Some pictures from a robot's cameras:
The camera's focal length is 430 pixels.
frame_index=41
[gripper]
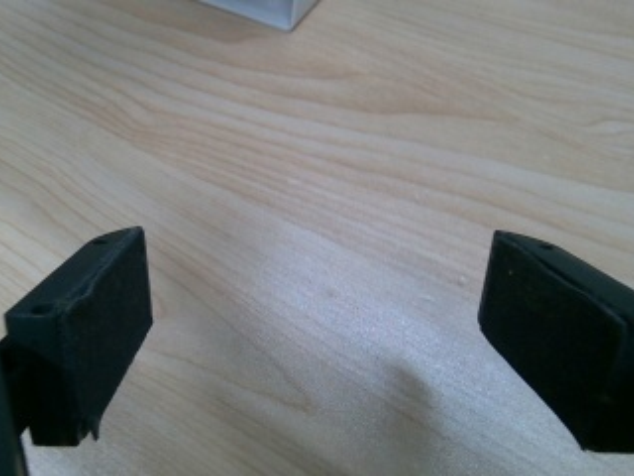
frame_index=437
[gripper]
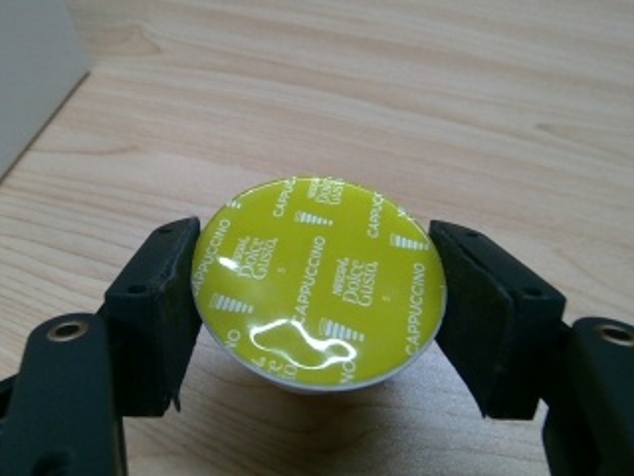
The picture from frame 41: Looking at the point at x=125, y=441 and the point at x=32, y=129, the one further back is the point at x=32, y=129.
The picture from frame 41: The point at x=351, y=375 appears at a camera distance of 0.121 metres.
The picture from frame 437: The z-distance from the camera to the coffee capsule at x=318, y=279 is 0.077 metres.
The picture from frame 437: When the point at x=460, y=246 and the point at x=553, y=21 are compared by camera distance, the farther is the point at x=553, y=21.
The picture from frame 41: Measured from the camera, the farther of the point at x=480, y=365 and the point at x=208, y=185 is the point at x=208, y=185.
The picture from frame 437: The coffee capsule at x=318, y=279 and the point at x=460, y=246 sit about 0.031 metres from each other.
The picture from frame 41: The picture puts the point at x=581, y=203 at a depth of 0.161 metres.
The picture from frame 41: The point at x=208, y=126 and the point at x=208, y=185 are 0.030 metres apart.
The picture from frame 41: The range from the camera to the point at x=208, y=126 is 0.166 metres.
